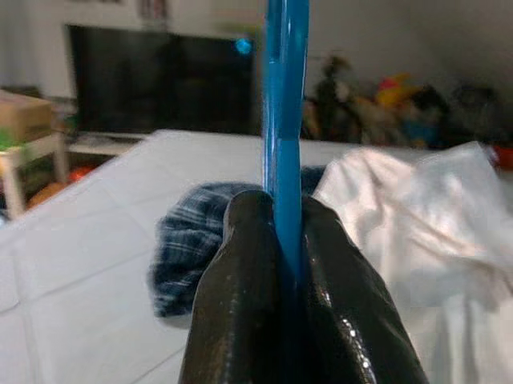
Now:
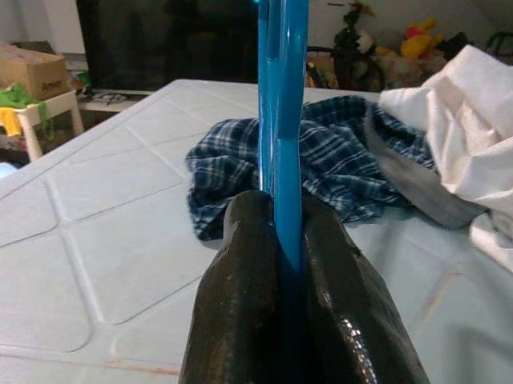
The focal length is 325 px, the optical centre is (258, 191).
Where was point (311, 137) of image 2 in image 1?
hidden
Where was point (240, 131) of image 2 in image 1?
[208, 205]
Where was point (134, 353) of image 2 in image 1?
out of view
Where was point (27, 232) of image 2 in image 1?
out of view
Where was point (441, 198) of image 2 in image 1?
hidden
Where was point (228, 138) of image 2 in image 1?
[195, 211]
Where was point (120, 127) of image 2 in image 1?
[98, 186]
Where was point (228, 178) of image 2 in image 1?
[193, 252]
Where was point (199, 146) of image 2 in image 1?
[169, 215]
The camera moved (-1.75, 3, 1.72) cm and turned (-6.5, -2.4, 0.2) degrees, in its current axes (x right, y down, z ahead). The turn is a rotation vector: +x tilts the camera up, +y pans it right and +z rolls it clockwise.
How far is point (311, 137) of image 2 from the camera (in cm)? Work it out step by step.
Same point in image 1: hidden, so can't triangulate
Estimated depth ≈ 28.5 cm
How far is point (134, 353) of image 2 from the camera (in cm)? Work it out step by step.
Same point in image 1: out of view, so can't triangulate
Estimated depth ≈ 15.8 cm
